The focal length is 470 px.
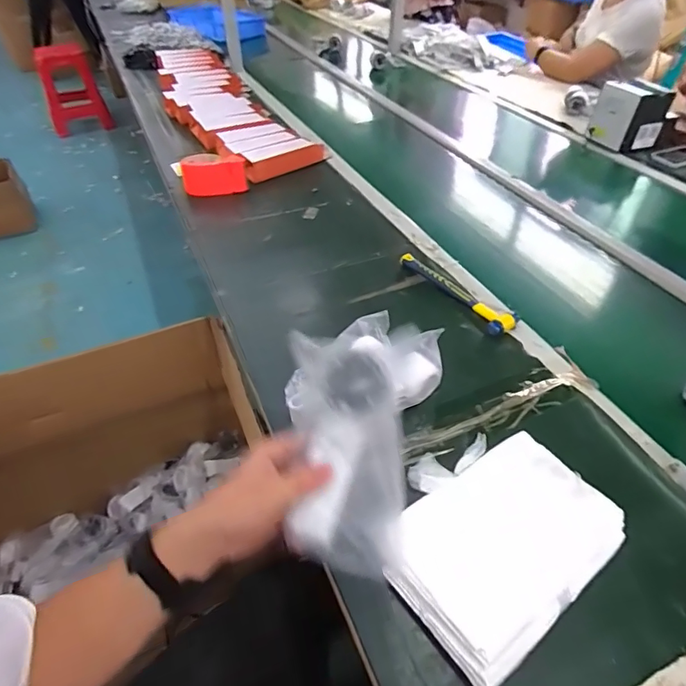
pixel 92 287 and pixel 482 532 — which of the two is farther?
pixel 92 287

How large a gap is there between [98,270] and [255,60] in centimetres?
121.0

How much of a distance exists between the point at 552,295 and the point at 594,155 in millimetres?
947

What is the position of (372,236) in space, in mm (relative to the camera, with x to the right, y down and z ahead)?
(62, -219, 968)

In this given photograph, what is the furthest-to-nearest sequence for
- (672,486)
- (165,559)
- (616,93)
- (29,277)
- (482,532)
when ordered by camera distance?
(29,277), (616,93), (672,486), (482,532), (165,559)

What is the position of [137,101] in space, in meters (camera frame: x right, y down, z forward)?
(-0.665, -0.784, 1.520)

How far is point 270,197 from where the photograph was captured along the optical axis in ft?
3.59

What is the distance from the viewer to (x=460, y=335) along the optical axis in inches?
29.63

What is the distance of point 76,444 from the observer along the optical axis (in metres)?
1.01

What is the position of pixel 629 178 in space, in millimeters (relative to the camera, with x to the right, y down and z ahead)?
(767, -440, 1257)

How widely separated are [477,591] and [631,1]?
199.1 centimetres

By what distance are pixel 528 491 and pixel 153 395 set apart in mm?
752

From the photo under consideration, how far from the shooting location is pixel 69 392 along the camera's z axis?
88.6 cm

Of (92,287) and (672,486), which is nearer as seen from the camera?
(672,486)

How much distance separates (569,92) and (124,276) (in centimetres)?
189.0

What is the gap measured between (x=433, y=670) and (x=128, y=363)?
28.75 inches

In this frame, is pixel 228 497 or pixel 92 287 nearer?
pixel 228 497

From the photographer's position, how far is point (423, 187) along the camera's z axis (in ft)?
6.58

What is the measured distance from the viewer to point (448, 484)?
51.8 centimetres

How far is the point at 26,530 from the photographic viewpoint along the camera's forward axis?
1.07 m

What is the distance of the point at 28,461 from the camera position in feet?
3.23

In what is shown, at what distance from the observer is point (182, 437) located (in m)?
1.11

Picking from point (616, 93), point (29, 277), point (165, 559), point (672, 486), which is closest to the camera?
point (165, 559)
